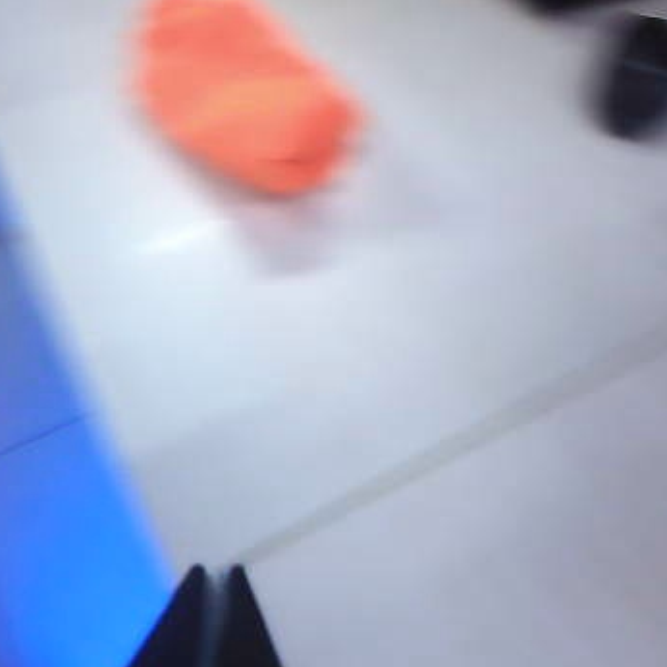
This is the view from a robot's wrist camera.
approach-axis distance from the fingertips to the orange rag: 0.411 m
